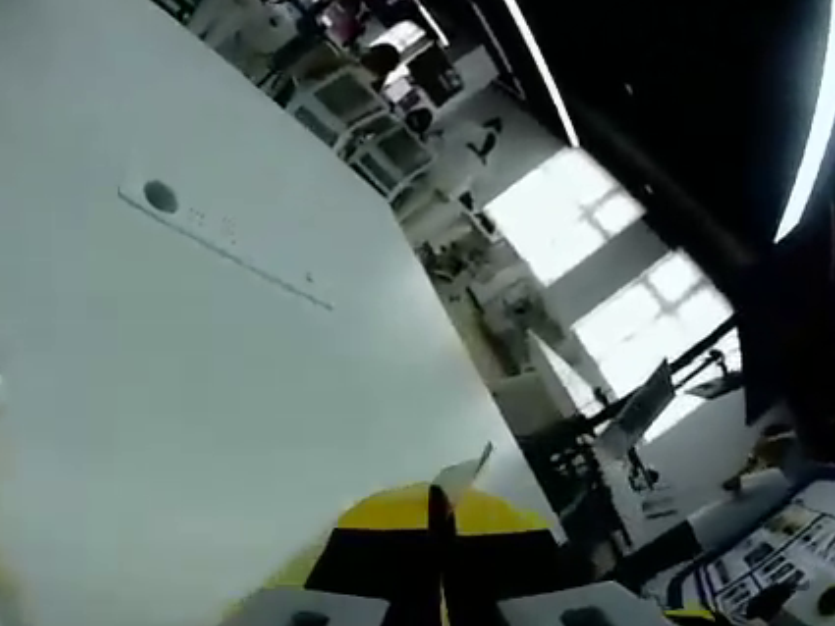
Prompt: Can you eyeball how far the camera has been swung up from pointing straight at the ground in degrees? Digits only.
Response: 74

